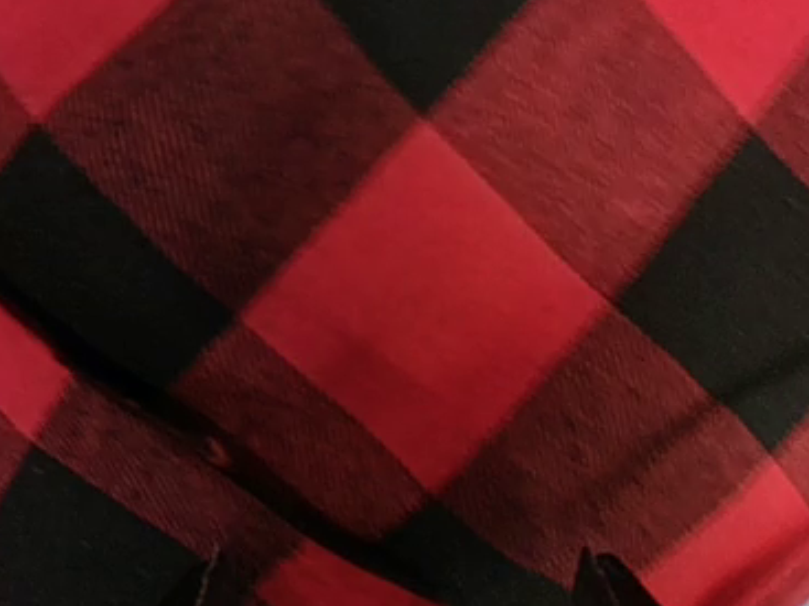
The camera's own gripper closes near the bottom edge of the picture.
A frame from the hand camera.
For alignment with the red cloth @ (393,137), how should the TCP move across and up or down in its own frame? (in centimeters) 0.2 left, 5.2 up
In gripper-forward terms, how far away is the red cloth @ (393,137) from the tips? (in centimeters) 3.9
